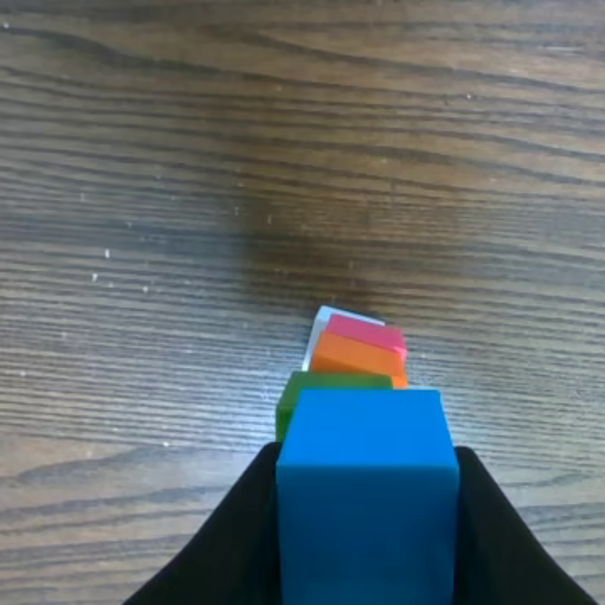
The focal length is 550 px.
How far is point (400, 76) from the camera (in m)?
0.207
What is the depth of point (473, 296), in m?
0.218
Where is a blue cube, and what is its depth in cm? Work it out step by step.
Position in the image: (368, 471)
Endpoints: (278, 497), (456, 497)
Apparent size = 456 - 278 = 178 px
Actual size: about 2.6 cm
Distance from the camera = focal length * actual size / apparent size = 550 * 2.6 / 178 = 8.0 cm
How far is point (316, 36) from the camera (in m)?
0.205
